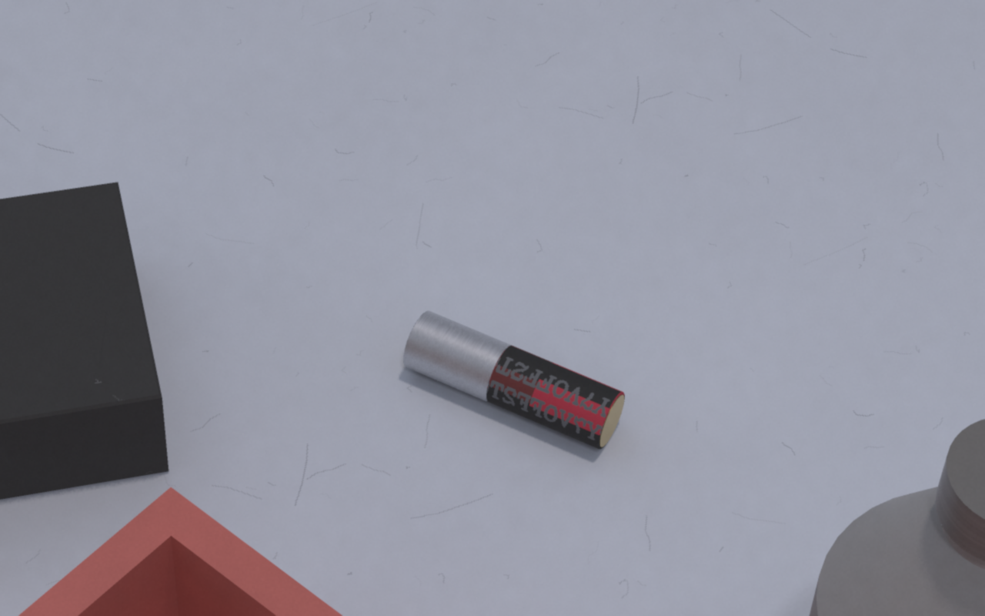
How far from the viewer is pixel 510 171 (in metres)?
0.814

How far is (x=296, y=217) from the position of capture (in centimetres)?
79.7

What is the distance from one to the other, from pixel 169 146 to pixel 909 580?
0.354 meters

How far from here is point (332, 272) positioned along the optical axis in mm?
782

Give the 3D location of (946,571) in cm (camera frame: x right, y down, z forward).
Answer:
(9.6, 5.6, 53.4)

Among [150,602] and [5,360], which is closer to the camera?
[150,602]

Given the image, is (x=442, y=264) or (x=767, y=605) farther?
(x=442, y=264)

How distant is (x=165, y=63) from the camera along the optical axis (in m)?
0.840

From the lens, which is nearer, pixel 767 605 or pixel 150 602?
pixel 150 602

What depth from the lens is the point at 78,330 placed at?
28.18 inches

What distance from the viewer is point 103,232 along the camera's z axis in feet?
2.431

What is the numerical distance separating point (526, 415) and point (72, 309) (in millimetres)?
135

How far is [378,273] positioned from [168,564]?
6.94 inches

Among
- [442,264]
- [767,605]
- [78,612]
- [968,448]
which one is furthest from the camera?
[442,264]

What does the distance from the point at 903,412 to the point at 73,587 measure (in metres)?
0.270

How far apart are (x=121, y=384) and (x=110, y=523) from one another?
0.042 metres

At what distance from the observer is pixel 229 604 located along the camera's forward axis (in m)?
0.623

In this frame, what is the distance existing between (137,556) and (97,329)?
11.6cm

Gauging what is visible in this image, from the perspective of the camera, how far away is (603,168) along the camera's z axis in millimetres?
817

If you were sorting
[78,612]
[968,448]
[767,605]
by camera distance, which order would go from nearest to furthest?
1. [968,448]
2. [78,612]
3. [767,605]

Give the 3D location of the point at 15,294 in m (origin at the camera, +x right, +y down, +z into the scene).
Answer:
(-0.137, -0.004, 0.724)

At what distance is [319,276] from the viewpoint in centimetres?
78.1

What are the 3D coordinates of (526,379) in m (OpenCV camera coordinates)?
(0.010, 0.021, 0.735)
